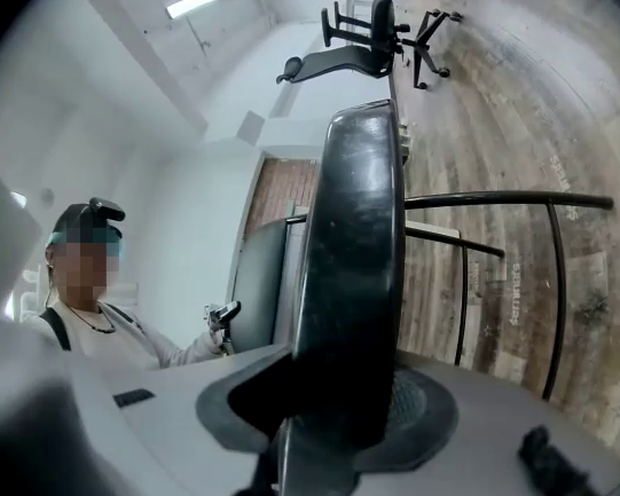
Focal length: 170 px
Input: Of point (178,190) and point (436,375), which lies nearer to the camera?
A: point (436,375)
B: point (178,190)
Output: A
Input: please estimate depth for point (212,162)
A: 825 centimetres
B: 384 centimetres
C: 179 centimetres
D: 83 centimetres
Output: C
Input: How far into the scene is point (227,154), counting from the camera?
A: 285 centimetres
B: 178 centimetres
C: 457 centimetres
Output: B
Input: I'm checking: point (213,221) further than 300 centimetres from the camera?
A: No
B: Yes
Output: A
